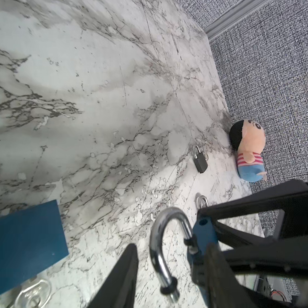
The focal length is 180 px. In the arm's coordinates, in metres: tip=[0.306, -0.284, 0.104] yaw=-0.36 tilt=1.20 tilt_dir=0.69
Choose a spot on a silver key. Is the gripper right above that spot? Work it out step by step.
Silver key: pixel (33, 292)
Where the gripper would land: (71, 253)
Gap right in the image ≈ -0.021 m
Gap up in the image ≈ -0.021 m
Image right, in the arm's axes = (cos(yaw), sin(yaw)) = (cos(-0.36), sin(-0.36)) = (0.936, -0.352)
Image up, in the arm's axes = (-sin(yaw), cos(yaw)) = (0.352, 0.936)
Move = gap right * image right + gap up * image up = -0.021 * (0.936, -0.352) + (-0.021) * (0.352, 0.936) = (-0.027, -0.012) m
New position = tip + move = (0.306, -0.284) + (-0.027, -0.012) = (0.279, -0.296) m
Distance to move = sqrt((-0.027)^2 + (-0.012)^2) = 0.030 m
Lined up (within 0.02 m)? 0.030 >= 0.02, so no
